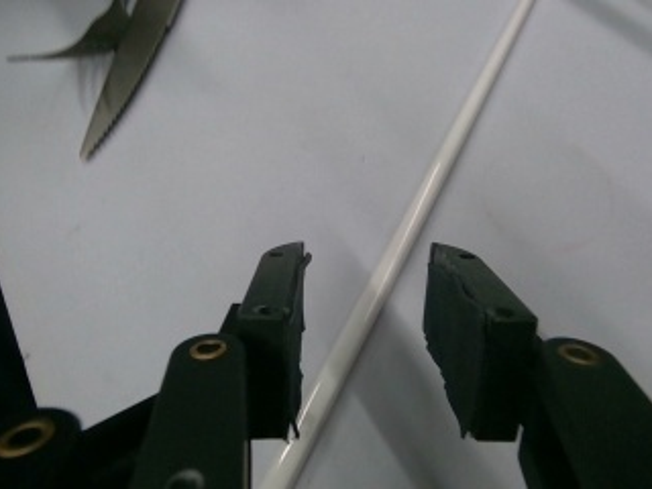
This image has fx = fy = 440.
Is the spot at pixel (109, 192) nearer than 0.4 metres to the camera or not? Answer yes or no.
Yes.

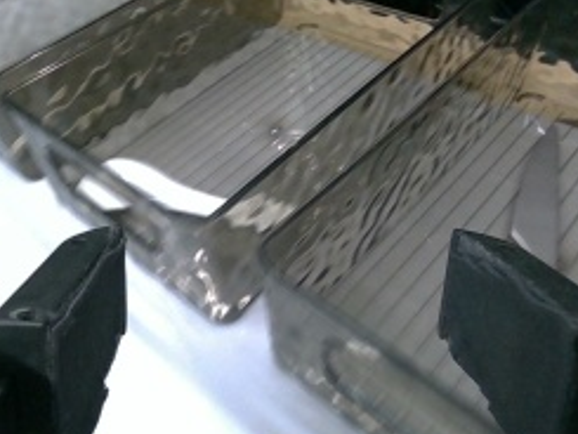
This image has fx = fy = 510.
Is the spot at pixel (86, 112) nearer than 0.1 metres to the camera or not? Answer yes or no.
No.

